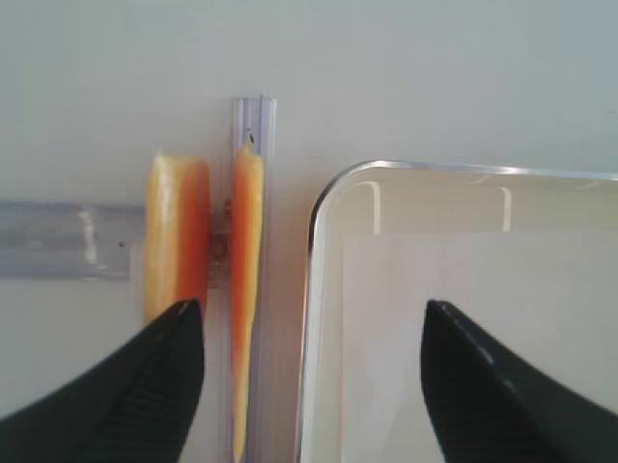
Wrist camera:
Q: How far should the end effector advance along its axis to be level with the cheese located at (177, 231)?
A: ~0.5 inches
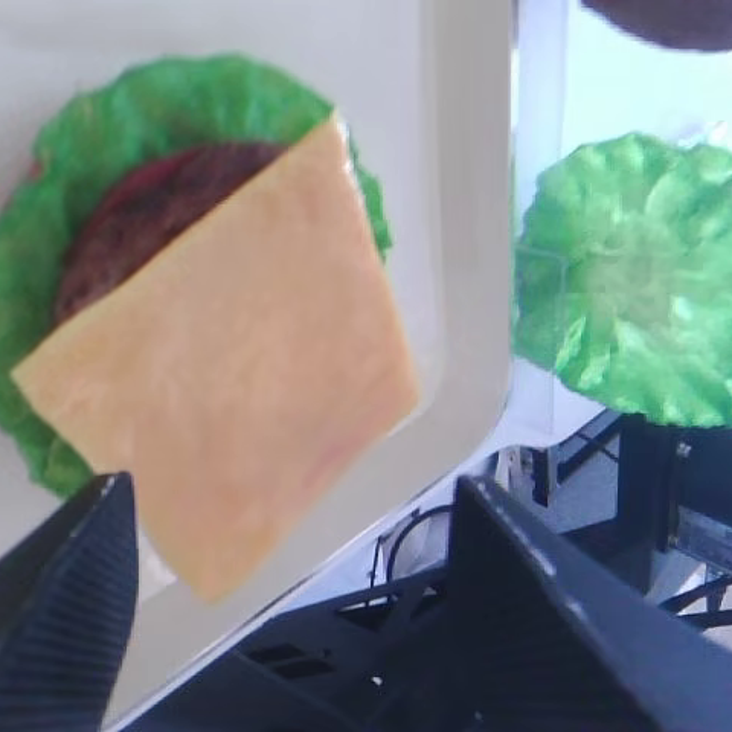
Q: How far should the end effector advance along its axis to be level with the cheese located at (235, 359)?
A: ~1.9 inches
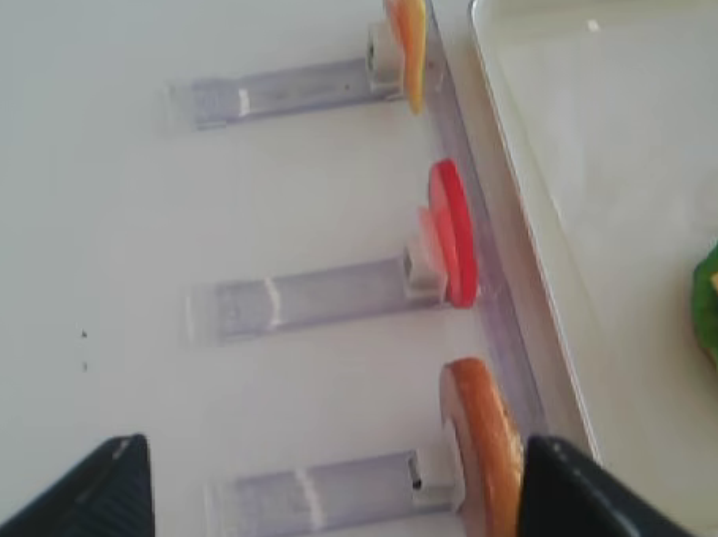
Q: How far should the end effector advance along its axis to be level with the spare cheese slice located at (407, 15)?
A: ~14.4 inches
